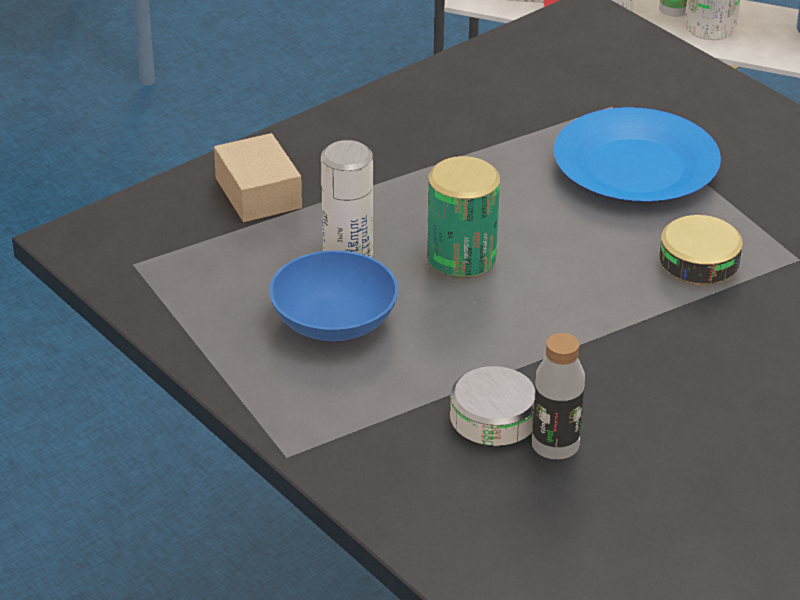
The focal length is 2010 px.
Q: Tell me how far into the scene the can near [493, 406] sits, measured from the camera.
A: ~1.91 metres
Q: Quick one: depth of the point at [263, 383]?
A: ~1.99 metres
Q: What distance is the box near [258, 177] from the camera at?
A: ~2.19 metres
Q: Can you estimate how far the plate near [637, 154] is from the can near [493, 406]?
A: ~0.51 metres
Q: So how far away from us is the point at [451, 111] in this picture?
A: ~2.38 metres
Q: Which sits in front relative to the camera, the point at [373, 412] or the plate near [637, 154]?
A: the point at [373, 412]
Q: Depth check: which is nearer the camera, the point at [633, 554] or the point at [692, 221]?
A: the point at [633, 554]
Q: distance camera the point at [51, 358]
A: ~3.12 metres
